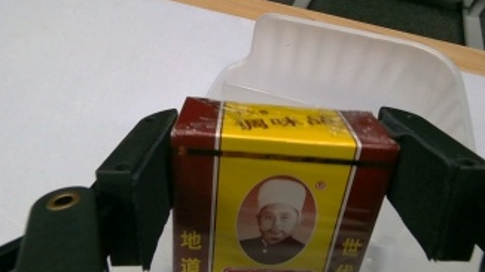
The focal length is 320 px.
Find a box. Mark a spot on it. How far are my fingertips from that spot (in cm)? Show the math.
Where the fingertips would meet: at (276, 125), depth: about 11.2 cm
Box: at (283, 168), depth: about 7.8 cm
Ahead = object depth - fingertip depth = 7.8 - 11.2 = -3.4 cm
Right of the fingertips: about -0.1 cm
Down from the fingertips: about 0.8 cm
Distance = sqrt(ahead^2 + right^2 + down^2) = sqrt((-3.4)^2 + (-0.1)^2 + 0.8^2) = 3.5 cm
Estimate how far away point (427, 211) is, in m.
0.069
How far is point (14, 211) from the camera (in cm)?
21.7
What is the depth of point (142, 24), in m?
0.349
